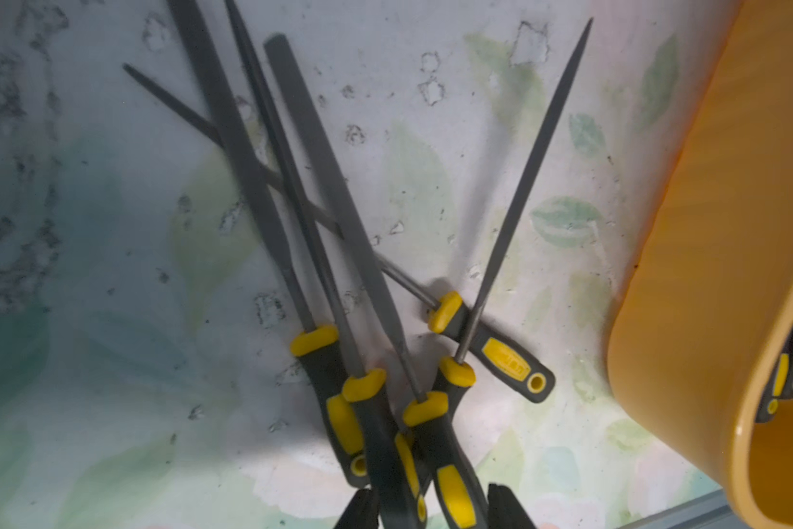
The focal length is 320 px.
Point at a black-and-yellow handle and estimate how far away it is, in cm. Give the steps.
Pixel: (315, 347)
Edges: (311, 332), (348, 482)
Size in pixels = √((348 − 311)² + (482 − 332)²) = 154 px
Physical size ≈ 5.3 cm
Depth = focal length × physical size / size in pixels = 320 × 5.3 / 154 = 11.0 cm
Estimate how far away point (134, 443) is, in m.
0.109
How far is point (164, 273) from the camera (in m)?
0.101
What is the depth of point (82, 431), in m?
0.104
